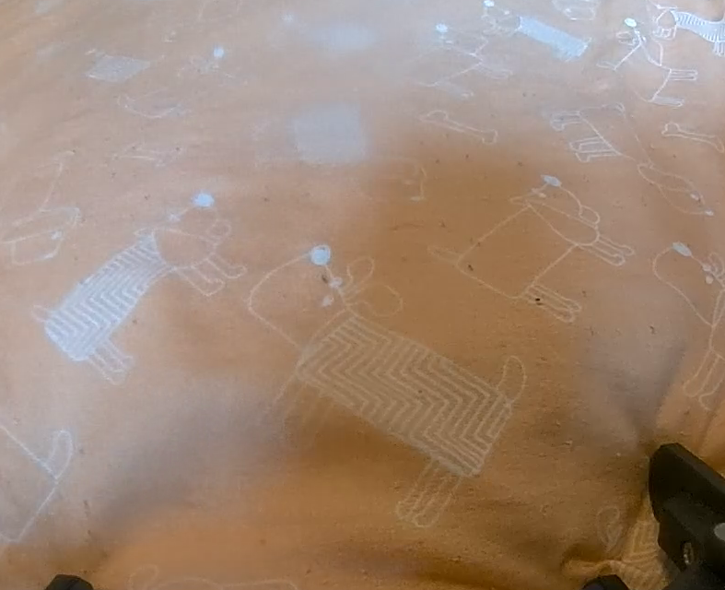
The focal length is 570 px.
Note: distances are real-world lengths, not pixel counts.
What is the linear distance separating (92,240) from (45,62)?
228 mm

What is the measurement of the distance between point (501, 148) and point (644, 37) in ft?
0.478

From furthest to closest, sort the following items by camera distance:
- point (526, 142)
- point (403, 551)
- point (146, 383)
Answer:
point (526, 142)
point (146, 383)
point (403, 551)

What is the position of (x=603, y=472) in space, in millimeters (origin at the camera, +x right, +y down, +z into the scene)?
(56, 38, 119)

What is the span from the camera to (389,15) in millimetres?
287

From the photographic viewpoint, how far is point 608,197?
0.179 metres

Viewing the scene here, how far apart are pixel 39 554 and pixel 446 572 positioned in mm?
103

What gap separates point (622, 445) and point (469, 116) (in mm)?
141

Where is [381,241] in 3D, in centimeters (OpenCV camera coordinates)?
(0.6, -1.6, 16.7)

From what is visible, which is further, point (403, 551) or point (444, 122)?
point (444, 122)

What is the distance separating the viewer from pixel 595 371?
0.440 ft

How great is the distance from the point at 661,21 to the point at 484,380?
261 millimetres

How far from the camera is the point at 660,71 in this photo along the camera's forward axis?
0.238 meters

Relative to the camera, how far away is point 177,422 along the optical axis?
13.5 cm

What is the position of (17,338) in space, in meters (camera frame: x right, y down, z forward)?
(-0.112, 0.009, 0.163)

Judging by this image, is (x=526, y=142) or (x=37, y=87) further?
(x=37, y=87)

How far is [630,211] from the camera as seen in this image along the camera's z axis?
17.4 centimetres

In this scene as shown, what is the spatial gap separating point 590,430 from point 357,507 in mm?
58

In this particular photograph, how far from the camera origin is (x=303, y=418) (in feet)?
0.434

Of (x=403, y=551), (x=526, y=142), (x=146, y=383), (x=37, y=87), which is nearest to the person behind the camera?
(x=403, y=551)

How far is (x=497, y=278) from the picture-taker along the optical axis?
0.508 feet

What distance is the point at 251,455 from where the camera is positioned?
0.128 m
